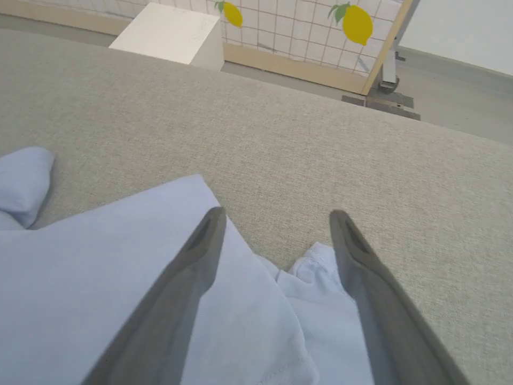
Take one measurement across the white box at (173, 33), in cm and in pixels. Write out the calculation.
Physical size ≈ 23.3 cm
Opposite edges: (129, 24), (222, 44)
Size in pixels = sqrt((222 - 129)^2 + (44 - 24)^2) = 95 px
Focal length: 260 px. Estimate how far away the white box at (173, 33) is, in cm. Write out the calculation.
Distance from the camera = focal length * physical size / size in pixels = 260 * 23.3 / 95 = 63.8 cm
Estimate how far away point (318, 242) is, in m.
0.216
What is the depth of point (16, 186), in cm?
20.6
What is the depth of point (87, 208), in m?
0.216
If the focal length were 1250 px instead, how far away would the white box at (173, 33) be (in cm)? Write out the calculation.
Distance from the camera = focal length * physical size / size in pixels = 1250 * 23.3 / 95 = 306.6 cm
